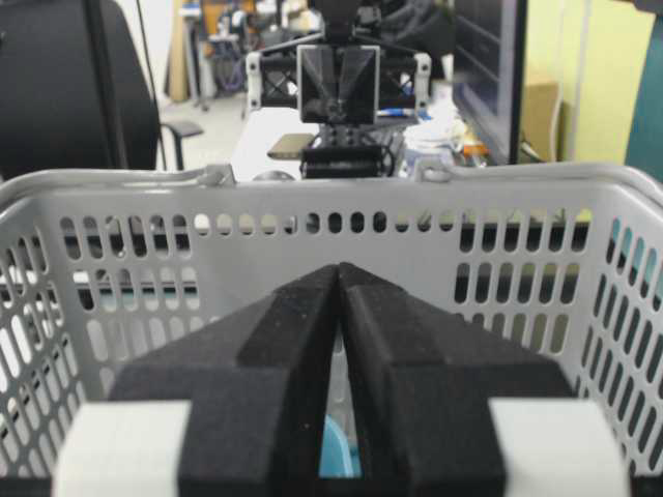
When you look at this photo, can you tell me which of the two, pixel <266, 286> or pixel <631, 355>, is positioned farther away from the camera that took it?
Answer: Pixel <266, 286>.
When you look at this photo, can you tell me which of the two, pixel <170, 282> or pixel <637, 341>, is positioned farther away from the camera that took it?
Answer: Pixel <170, 282>.
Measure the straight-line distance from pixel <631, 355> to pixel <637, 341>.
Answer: 1.2 centimeters.
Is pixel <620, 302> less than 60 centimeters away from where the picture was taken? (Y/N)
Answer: Y.
